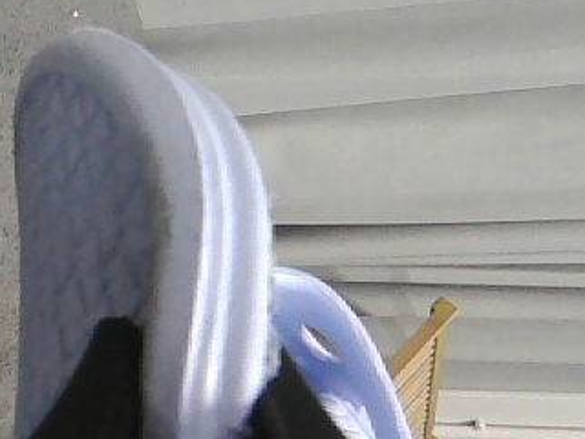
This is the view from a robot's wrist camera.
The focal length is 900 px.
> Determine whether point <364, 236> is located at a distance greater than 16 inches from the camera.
yes
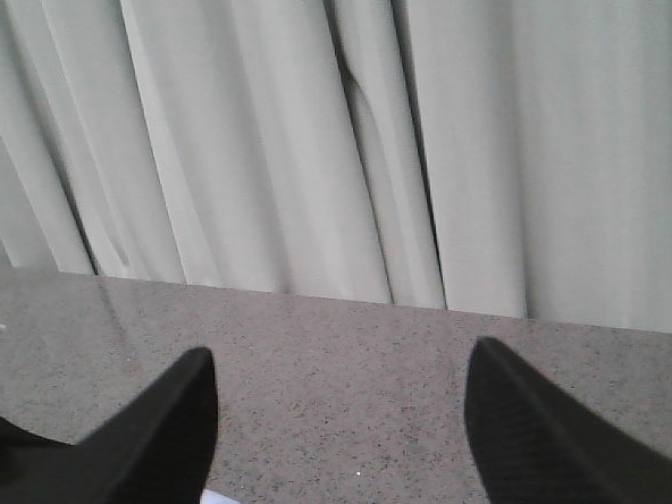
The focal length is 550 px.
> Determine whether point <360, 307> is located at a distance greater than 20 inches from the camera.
yes
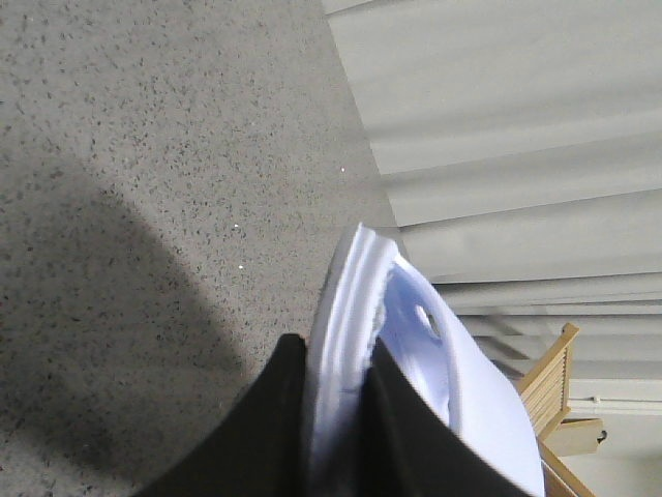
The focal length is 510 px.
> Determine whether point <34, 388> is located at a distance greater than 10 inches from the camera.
no
